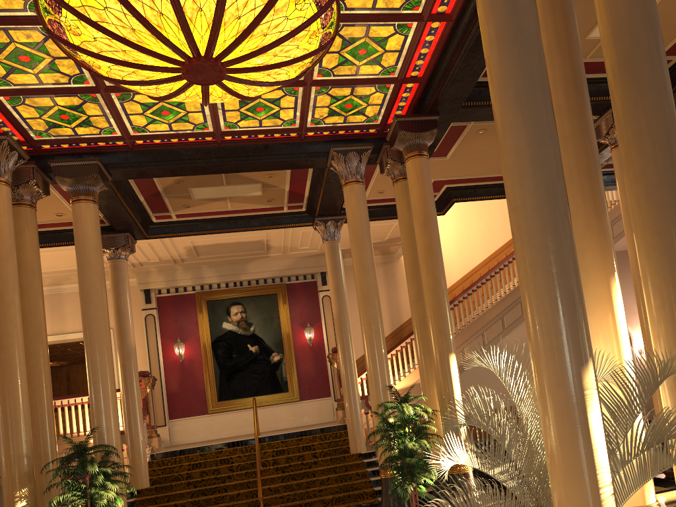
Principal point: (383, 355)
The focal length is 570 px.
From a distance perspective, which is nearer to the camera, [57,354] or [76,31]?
[76,31]

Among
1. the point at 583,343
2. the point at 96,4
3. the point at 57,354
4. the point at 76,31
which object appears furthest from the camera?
the point at 57,354

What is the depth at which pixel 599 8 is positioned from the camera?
12.1 feet

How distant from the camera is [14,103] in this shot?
7.03m

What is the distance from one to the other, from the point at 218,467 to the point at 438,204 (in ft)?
24.1

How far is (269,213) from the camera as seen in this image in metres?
12.1

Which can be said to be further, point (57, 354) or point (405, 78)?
point (57, 354)

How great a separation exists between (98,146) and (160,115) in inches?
51.0

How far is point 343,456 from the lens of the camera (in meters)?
11.6

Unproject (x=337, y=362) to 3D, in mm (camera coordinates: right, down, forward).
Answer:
(-1033, 144, 13044)

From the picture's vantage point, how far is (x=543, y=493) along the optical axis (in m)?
3.73

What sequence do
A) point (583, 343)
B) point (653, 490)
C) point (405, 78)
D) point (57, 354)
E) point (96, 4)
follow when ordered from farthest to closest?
point (57, 354)
point (405, 78)
point (96, 4)
point (653, 490)
point (583, 343)

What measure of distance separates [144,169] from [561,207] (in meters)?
7.36

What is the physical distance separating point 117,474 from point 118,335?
4511mm

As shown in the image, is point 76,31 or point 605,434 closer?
point 605,434

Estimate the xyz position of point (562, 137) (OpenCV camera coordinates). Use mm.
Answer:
(1337, -1652, 4348)

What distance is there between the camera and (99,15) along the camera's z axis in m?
5.28

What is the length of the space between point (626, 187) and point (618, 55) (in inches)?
32.1

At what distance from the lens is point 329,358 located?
13.1m

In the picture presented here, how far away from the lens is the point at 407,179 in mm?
8435

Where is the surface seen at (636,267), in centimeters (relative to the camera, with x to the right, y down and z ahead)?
(391, -138, 893)

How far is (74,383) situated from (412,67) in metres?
17.9

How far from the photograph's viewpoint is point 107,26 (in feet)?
17.6
